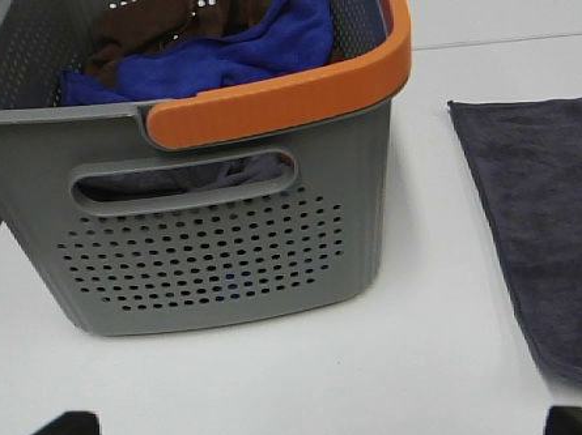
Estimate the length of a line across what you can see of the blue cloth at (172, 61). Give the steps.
Actual span: about 23.3 cm
Endpoints: (62, 87), (330, 25)
Span in pixels = sqrt((330 - 62)^2 + (87 - 25)^2) = 275 px
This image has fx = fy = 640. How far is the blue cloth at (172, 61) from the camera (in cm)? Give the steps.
Depth = focal length * actual span / span in pixels = 640 * 23.3 / 275 = 54.2 cm
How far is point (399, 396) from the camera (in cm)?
41.2
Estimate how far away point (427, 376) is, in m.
0.42
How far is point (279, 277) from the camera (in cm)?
42.6
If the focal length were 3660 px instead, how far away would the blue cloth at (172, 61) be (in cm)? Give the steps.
Depth = focal length * actual span / span in pixels = 3660 * 23.3 / 275 = 310.1 cm
